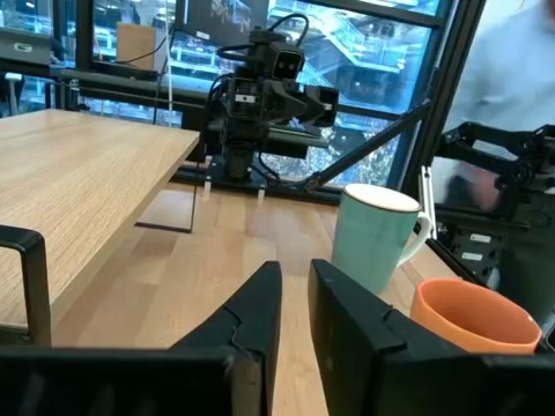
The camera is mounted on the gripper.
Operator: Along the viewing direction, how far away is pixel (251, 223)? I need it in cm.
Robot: roughly 63 cm
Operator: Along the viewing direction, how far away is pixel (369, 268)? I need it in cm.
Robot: roughly 44 cm
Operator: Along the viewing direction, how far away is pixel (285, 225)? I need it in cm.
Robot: roughly 65 cm
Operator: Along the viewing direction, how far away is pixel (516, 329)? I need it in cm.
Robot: roughly 29 cm
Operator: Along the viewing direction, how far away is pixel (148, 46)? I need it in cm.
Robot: roughly 116 cm
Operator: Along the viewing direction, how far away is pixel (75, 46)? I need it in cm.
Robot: roughly 106 cm
